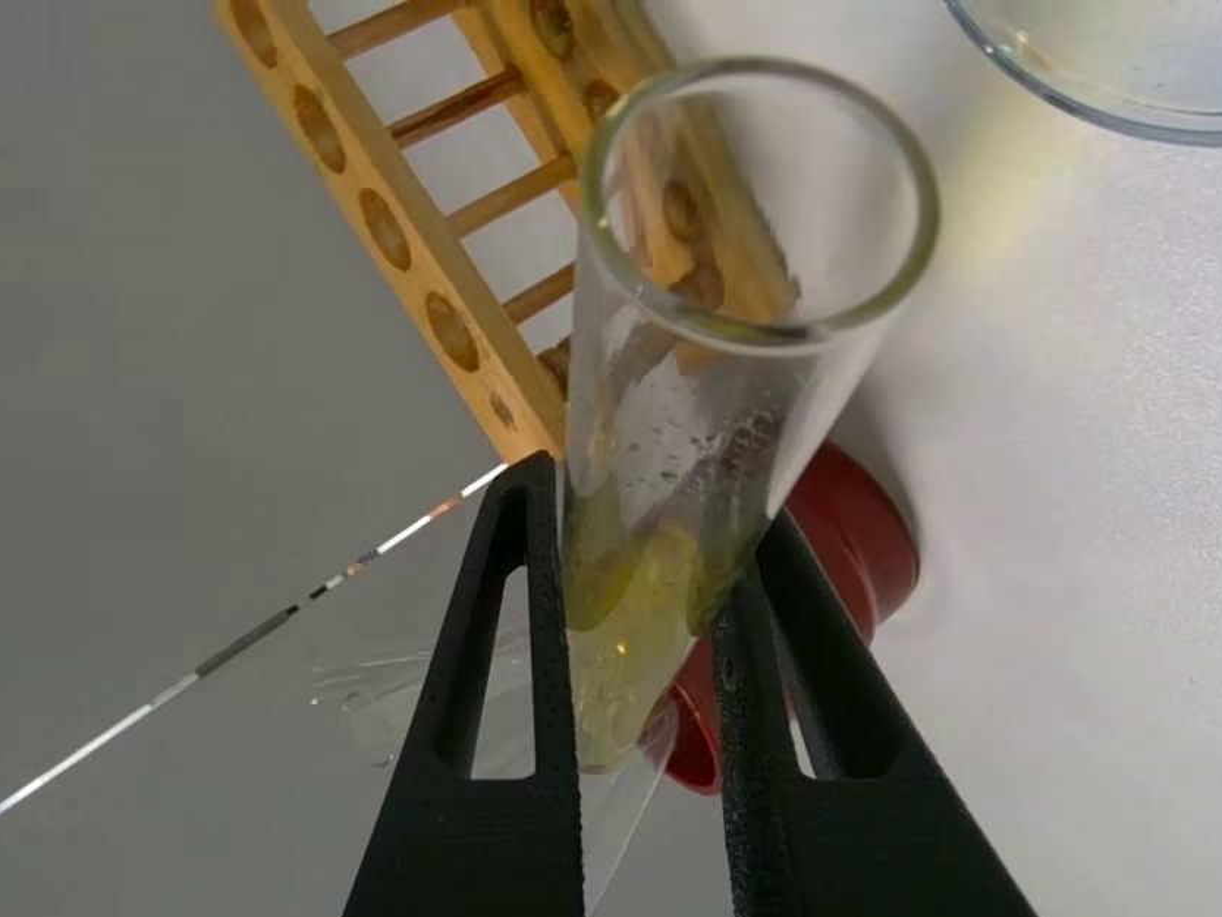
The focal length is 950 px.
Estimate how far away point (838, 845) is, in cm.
7.5
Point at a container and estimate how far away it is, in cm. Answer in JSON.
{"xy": [1205, 123], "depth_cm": 11.9}
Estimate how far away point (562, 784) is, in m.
0.08
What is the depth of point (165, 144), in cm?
41.3
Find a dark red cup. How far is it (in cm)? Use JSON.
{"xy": [869, 545], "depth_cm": 27.3}
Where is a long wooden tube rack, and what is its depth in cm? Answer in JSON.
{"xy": [383, 220], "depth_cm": 24.0}
